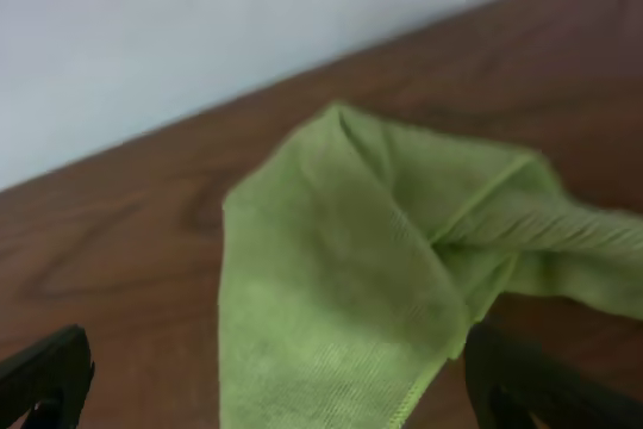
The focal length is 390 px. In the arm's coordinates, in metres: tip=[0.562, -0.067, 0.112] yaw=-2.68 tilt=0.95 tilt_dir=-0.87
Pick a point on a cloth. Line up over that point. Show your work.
Cloth: pixel (395, 219)
Where the gripper would land: (337, 383)
Offset right in the picture ≈ 0.035 m
Offset up in the picture ≈ 0.066 m
Picture right, in the arm's axes = (cos(yaw), sin(yaw)) = (cos(-2.68), sin(-2.68)) = (-0.895, -0.445)
Picture up, in the arm's axes = (-sin(yaw), cos(yaw)) = (0.445, -0.895)
Move = offset right · picture right + offset up · picture up = 0.035 · (-0.895, -0.445) + 0.066 · (0.445, -0.895) = (-0.002, -0.075) m
New position = tip + move = (0.562, -0.067) + (-0.002, -0.075) = (0.560, -0.142) m
Length of the move = √((-0.002)² + (-0.075)²) = 0.075 m
Lined up before the move (within 0.02 m)? 0.075 ≥ 0.02, so no
